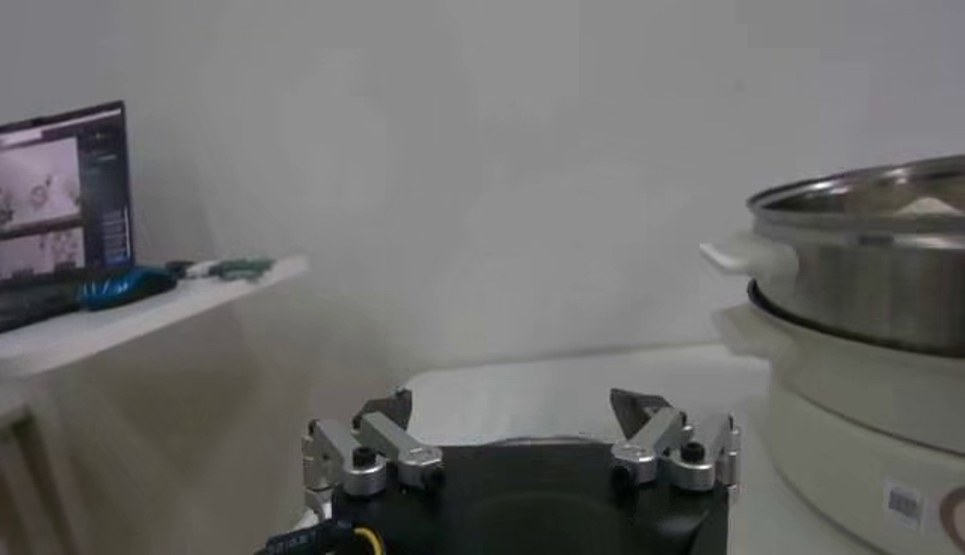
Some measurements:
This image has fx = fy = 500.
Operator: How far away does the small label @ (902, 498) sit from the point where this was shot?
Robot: 278 millimetres.
